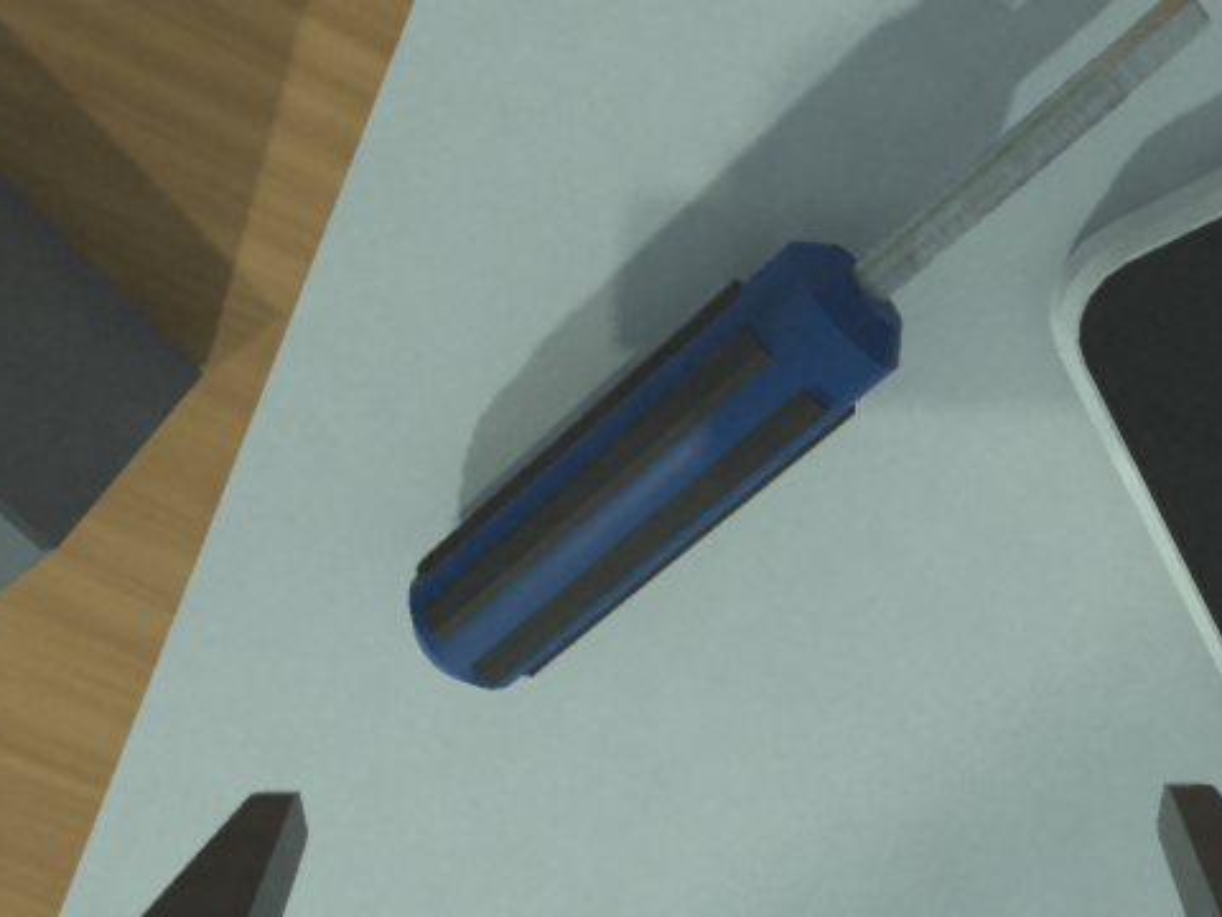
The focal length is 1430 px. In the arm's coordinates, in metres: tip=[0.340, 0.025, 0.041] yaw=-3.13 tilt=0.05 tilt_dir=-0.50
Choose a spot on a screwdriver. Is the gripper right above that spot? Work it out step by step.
Screwdriver: pixel (726, 406)
Going straight down, the gripper lands at: (749, 485)
Error right in the image: about -0.003 m
Error up in the image: about 0.011 m
Image right, in the arm's axes = (cos(yaw), sin(yaw)) = (cos(-3.13), sin(-3.13)) = (-1.000, -0.012)
Image up, in the arm's axes = (-sin(yaw), cos(yaw)) = (0.012, -1.000)
Move = error right * image right + error up * image up = -0.003 * (-1.000, -0.012) + 0.011 * (0.012, -1.000) = (0.003, -0.011) m
New position = tip + move = (0.340, 0.025) + (0.003, -0.011) = (0.343, 0.014) m
Length of the move = sqrt(0.003^2 + (-0.011)^2) = 0.011 m
Lined up (within 0.02 m)? 0.011 < 0.02, so yes
